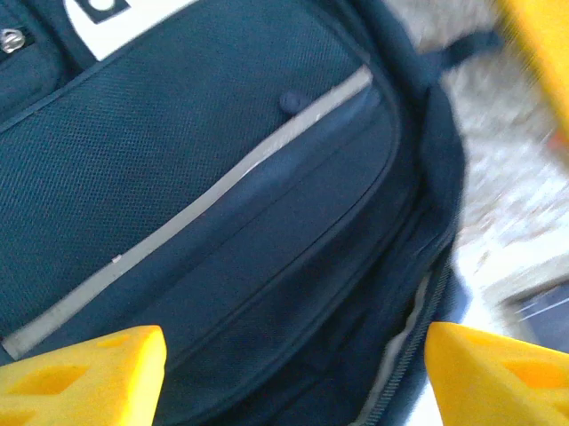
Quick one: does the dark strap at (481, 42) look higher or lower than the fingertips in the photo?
Higher.
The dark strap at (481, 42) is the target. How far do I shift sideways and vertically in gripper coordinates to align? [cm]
15.7 cm right; 7.7 cm up.
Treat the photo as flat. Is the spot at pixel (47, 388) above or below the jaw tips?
Below.
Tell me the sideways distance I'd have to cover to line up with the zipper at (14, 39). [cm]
16.4 cm left.
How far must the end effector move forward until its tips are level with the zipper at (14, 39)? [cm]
15.6 cm.
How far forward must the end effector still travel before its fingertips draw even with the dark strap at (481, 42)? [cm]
25.6 cm.
